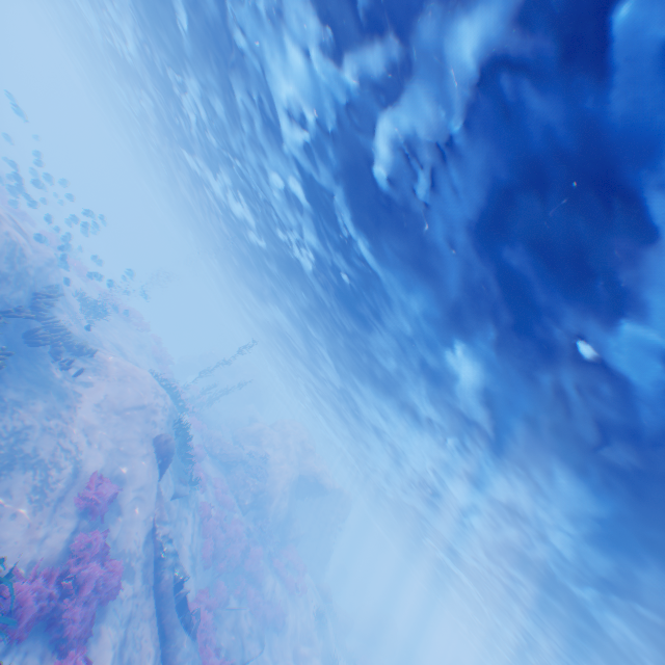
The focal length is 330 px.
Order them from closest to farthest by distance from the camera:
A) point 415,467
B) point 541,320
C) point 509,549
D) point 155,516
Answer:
point 541,320, point 155,516, point 509,549, point 415,467

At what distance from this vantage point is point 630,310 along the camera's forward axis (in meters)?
6.12

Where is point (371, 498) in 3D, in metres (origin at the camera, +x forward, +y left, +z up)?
(46.97, -5.50, -23.41)

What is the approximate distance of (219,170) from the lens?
21.0m

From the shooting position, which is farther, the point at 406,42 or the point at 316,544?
the point at 316,544

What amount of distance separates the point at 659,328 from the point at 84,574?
1412 centimetres

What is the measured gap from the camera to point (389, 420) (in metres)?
21.1

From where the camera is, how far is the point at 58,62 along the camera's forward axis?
211ft

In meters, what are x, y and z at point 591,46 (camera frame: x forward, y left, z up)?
(4.64, -3.62, 4.00)

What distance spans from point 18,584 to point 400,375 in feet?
45.0

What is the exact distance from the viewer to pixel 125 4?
1833cm

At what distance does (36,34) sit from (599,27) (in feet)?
353

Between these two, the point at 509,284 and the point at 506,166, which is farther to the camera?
the point at 509,284

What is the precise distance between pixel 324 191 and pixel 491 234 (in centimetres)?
686

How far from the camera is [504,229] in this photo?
23.8ft

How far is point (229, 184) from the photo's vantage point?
20984 millimetres

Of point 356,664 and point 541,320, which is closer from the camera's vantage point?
point 541,320

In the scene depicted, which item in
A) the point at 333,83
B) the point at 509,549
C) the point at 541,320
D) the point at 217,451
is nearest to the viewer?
the point at 541,320

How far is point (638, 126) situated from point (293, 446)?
1288 inches

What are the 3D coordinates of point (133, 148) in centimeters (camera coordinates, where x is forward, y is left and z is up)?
(4616, 2762, 2560)

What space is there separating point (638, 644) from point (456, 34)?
19879 mm

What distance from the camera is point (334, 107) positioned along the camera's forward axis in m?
9.48

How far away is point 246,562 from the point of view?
20594mm
